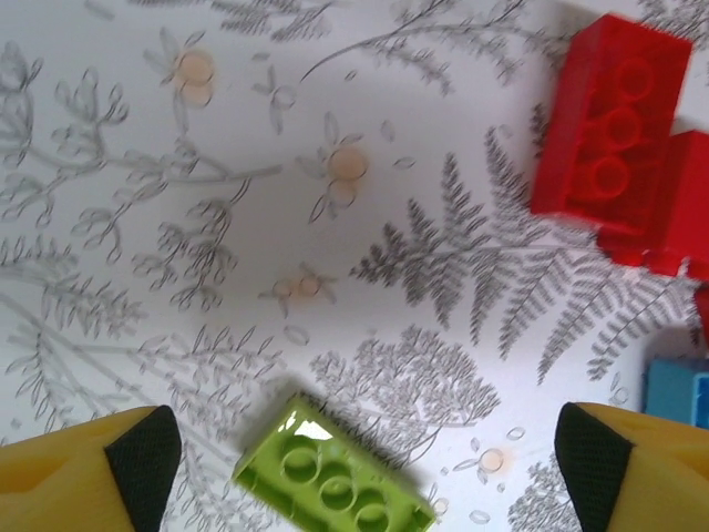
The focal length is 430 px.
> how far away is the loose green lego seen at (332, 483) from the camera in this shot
5.8 inches.
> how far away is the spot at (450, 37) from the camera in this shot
5.9 inches.
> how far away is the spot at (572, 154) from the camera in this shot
5.3 inches.
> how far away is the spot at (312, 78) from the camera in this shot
5.7 inches.
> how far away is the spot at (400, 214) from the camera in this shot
6.0 inches.
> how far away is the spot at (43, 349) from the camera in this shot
5.5 inches.
